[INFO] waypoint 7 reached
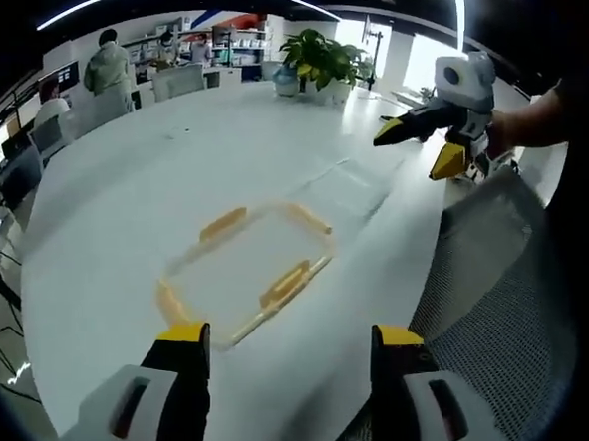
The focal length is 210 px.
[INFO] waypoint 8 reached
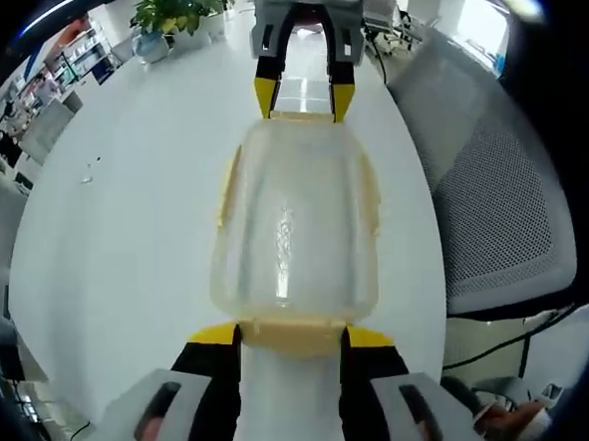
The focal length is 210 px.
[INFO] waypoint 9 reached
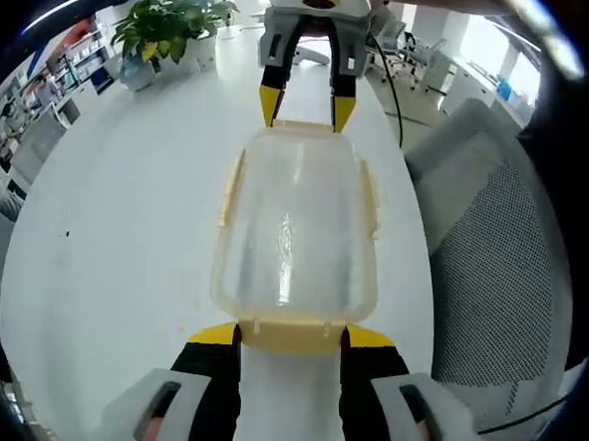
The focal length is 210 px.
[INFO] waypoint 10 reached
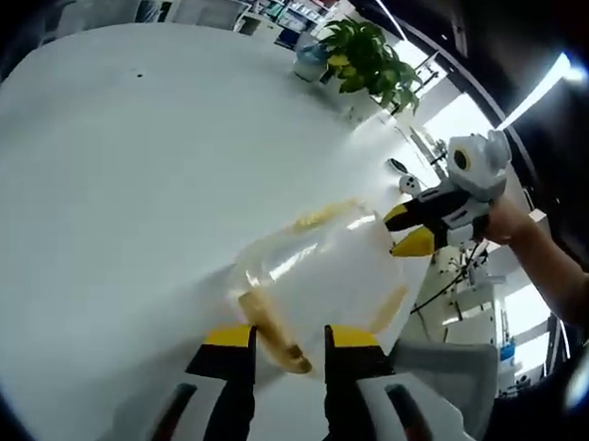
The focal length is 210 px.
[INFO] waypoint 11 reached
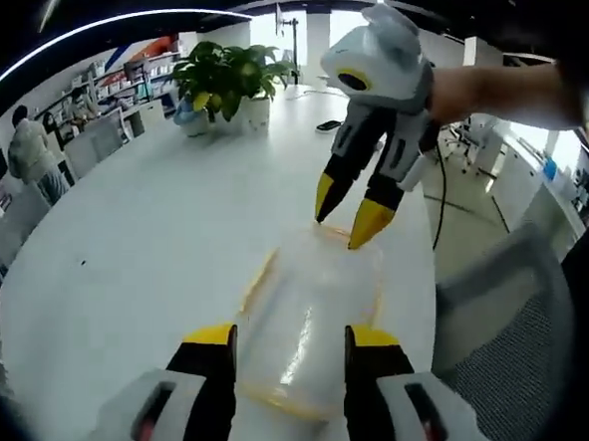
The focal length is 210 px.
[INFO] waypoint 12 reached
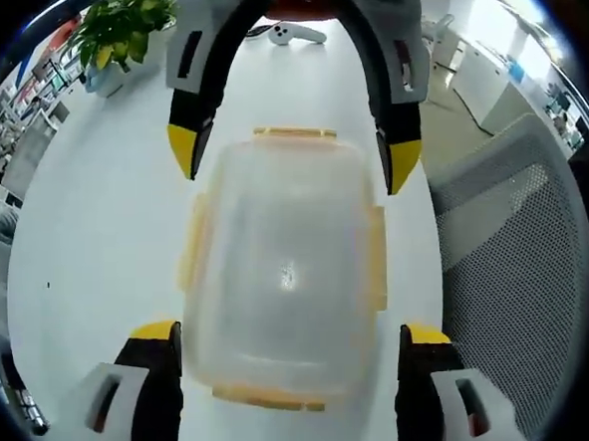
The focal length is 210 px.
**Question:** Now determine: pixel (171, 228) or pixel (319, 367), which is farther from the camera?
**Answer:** pixel (171, 228)

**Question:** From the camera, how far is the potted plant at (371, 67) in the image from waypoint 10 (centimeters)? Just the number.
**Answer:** 45.7

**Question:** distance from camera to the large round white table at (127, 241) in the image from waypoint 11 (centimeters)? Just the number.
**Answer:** 30.3

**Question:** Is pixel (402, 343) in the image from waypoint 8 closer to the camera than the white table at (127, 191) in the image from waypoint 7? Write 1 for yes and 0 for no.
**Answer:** 1

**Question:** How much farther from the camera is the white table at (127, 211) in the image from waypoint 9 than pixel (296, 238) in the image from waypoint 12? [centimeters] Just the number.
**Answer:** 5.3

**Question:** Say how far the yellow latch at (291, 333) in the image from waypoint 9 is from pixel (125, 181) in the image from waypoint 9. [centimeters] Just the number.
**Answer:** 36.1

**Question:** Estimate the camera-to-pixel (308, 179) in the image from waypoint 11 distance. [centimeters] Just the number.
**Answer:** 42.9

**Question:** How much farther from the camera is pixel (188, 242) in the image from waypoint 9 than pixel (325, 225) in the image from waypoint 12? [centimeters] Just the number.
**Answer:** 3.1

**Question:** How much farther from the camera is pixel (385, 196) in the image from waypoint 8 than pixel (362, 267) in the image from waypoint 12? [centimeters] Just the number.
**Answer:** 5.5

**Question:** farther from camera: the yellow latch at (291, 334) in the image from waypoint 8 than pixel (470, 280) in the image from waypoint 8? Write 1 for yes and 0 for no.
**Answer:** 0

